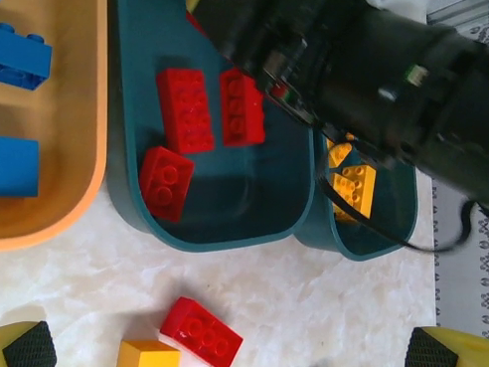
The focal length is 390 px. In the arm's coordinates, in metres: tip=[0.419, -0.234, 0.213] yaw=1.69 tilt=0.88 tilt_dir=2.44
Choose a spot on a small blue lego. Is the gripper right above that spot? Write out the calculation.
Small blue lego: pixel (13, 59)
Where the gripper would land: (19, 279)
Error right in the image: about -0.018 m
Error up in the image: about 0.123 m
Image right, in the arm's axes = (cos(yaw), sin(yaw)) = (cos(1.69), sin(1.69)) = (-0.119, 0.993)
Image up, in the arm's axes = (-sin(yaw), cos(yaw)) = (-0.993, -0.119)
Move = error right * image right + error up * image up = -0.018 * (-0.119, 0.993) + 0.123 * (-0.993, -0.119) = (-0.120, -0.033) m
New position = tip + move = (0.419, -0.234) + (-0.120, -0.033) = (0.299, -0.267) m
Distance to move = sqrt((-0.120)^2 + (-0.033)^2) = 0.124 m
Lined up (within 0.02 m)? 0.124 >= 0.02, so no
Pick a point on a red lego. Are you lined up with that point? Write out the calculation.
Red lego: pixel (190, 324)
Where the gripper would land: (19, 279)
Error right in the image: about 0.114 m
Error up in the image: about -0.039 m
Image right, in the arm's axes = (cos(yaw), sin(yaw)) = (cos(1.69), sin(1.69)) = (-0.119, 0.993)
Image up, in the arm's axes = (-sin(yaw), cos(yaw)) = (-0.993, -0.119)
Move = error right * image right + error up * image up = 0.114 * (-0.119, 0.993) + (-0.039) * (-0.993, -0.119) = (0.025, 0.118) m
New position = tip + move = (0.419, -0.234) + (0.025, 0.118) = (0.444, -0.116) m
Distance to move = sqrt(0.025^2 + 0.118^2) = 0.121 m
Lined up (within 0.02 m)? 0.121 >= 0.02, so no
